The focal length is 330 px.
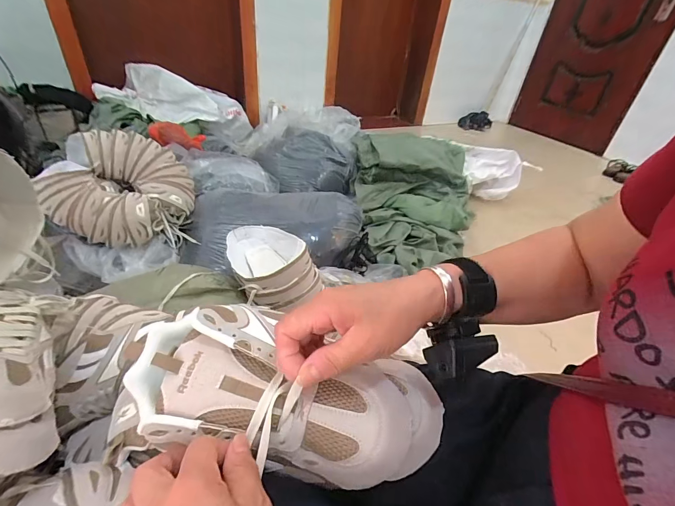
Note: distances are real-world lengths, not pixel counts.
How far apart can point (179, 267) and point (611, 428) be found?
0.762m

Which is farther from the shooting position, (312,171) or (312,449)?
(312,171)

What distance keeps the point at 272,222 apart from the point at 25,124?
1.060m

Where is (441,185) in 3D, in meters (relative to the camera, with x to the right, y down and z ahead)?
(0.465, -0.304, 1.493)

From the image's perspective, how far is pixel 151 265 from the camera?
848mm

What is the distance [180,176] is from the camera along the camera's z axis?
40.35 inches

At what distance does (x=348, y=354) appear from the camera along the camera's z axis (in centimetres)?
23.9

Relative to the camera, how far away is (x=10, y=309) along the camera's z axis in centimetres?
39.4

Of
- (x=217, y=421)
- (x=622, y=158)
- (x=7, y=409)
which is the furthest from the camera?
(x=622, y=158)

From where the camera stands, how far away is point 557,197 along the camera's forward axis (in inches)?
69.59

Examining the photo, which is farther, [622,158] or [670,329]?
[622,158]

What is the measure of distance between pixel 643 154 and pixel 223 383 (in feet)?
9.459

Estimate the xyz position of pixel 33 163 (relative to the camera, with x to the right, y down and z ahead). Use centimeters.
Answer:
(-117.3, -34.8, 128.8)

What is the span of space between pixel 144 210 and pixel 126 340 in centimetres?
52.2

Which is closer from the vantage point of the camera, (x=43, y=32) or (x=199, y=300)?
(x=199, y=300)

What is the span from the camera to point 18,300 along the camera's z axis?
0.414 meters

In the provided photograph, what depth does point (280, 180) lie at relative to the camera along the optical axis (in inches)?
51.32

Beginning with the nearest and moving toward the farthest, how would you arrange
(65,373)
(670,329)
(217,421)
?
(670,329), (217,421), (65,373)

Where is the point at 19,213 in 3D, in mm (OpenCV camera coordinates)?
(-457, -57, 479)

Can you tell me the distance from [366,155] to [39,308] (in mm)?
1275

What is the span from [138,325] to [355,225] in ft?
2.391

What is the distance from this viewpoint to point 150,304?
67.4 cm

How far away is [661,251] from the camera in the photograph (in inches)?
7.11
